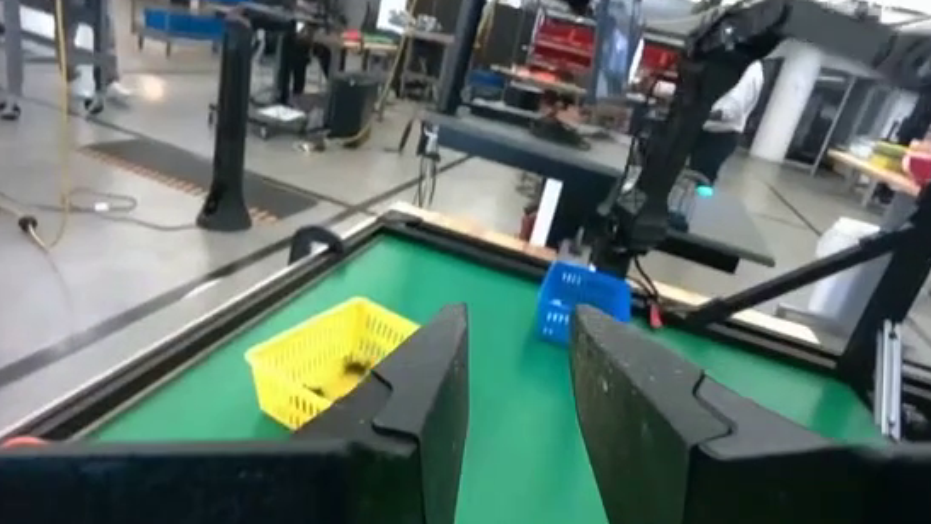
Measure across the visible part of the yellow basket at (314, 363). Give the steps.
Real span ≈ 14.5 cm
Edges: (258, 396), (409, 320)
Apparent span = √((409 - 258)² + (396 - 320)²) = 169 px
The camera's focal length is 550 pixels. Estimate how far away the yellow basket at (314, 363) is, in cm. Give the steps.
Distance = focal length · real span / apparent span = 550 · 14.5 / 169 = 47.2 cm
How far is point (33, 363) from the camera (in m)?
1.606
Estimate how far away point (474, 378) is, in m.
0.577
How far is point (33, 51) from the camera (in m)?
4.092
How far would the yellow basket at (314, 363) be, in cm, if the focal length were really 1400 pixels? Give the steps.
Distance = focal length · real span / apparent span = 1400 · 14.5 / 169 = 120.1 cm
